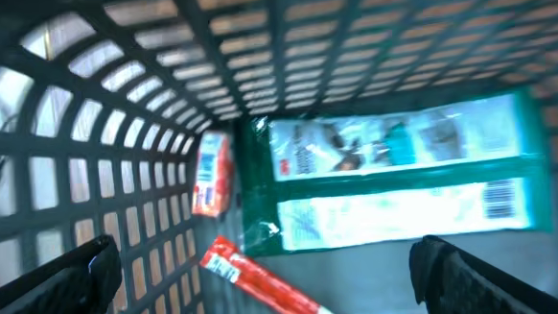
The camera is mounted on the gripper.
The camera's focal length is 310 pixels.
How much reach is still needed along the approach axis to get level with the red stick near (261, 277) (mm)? 148
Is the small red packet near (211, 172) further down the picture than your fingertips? no
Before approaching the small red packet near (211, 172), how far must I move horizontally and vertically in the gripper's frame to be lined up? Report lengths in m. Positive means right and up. -0.051, -0.071
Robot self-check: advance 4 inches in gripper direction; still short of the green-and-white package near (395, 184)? yes
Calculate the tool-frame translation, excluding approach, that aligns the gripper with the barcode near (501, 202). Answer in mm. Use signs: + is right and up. 231, -116
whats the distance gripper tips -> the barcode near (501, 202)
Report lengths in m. 0.314
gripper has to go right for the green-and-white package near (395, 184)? yes
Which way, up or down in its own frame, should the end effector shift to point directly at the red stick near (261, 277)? down
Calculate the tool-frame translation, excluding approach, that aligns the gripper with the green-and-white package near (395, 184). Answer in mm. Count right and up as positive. 127, -104
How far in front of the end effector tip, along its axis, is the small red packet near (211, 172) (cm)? 16.1
